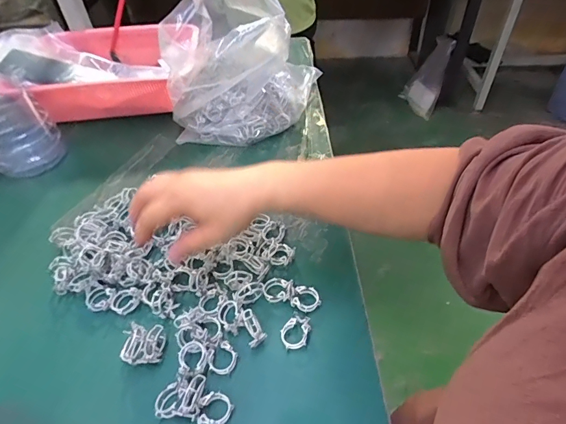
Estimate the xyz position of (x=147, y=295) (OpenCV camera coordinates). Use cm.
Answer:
(-14.2, 8.8, 41.0)

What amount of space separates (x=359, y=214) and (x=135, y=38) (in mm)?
609

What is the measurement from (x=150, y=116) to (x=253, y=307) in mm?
415

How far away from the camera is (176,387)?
336 mm

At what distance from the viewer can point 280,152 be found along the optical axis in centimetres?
57.1

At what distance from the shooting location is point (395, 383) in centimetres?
103.5

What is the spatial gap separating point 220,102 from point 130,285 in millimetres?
309

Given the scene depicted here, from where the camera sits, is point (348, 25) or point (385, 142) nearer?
point (385, 142)

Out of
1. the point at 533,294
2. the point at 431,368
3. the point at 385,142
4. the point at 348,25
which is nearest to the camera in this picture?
the point at 533,294

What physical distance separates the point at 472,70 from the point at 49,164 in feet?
7.339

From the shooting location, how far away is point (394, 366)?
1.036 m

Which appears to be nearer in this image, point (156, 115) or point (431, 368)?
point (156, 115)

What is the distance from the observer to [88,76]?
2.161 ft

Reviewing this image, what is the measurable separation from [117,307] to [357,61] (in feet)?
7.475

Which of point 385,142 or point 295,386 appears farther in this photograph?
point 385,142

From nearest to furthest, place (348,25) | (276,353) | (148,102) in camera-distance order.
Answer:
1. (276,353)
2. (148,102)
3. (348,25)

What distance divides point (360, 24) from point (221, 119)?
2.082 metres

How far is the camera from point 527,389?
0.183m

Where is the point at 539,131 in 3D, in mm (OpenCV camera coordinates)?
(211, -66, 297)

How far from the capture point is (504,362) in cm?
20.6

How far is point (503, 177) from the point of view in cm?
27.6

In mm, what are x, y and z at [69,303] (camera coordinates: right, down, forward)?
(-226, 98, 417)

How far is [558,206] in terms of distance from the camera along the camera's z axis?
0.203 m
